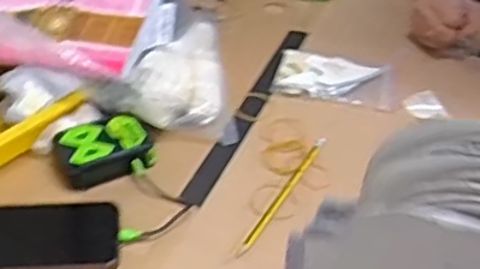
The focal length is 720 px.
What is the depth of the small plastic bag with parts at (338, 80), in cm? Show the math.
Edges: (276, 70), (392, 88)
Real size across the line of sight ≈ 13.0 cm
Apparent size = sqrt((392 - 276)^2 + (88 - 70)^2) = 117 px
Depth = focal length * real size / apparent size = 720 * 13.0 / 117 = 80.0 cm
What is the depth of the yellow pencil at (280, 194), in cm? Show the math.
Edges: (325, 139), (238, 256)
Real size across the line of sight ≈ 13.9 cm
Apparent size = sqrt((325 - 238)^2 + (256 - 139)^2) = 146 px
Depth = focal length * real size / apparent size = 720 * 13.9 / 146 = 68.5 cm
